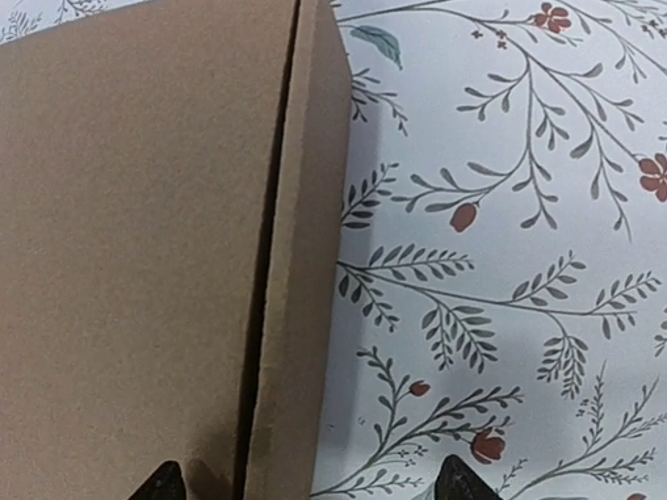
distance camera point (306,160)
roughly 0.112 m
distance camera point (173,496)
roughly 0.081 m
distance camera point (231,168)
roughly 0.108 m
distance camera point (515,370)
roughly 0.140 m
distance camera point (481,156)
roughly 0.152 m
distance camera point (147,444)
roughly 0.099 m
